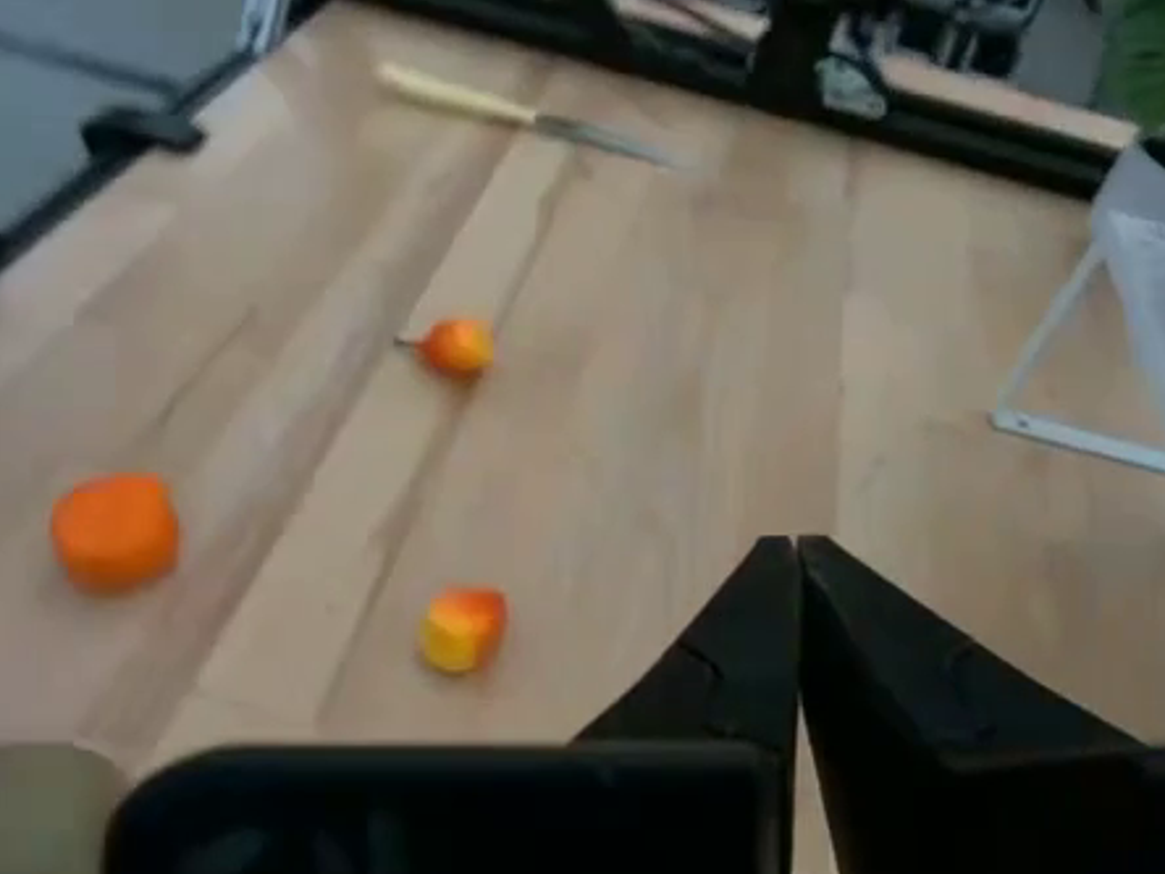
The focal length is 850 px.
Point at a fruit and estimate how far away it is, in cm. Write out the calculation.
Position in the image: (111, 515)
Edges: (99, 478), (132, 588)
Span in pixels = √((132 − 99)² + (588 − 478)²) = 115 px
True span ≈ 4.2 cm
Distance from the camera = focal length × true span / span in pixels = 850 × 4.2 / 115 = 31.0 cm
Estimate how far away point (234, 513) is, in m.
0.34
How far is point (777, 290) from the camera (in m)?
0.52
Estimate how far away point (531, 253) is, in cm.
49.5
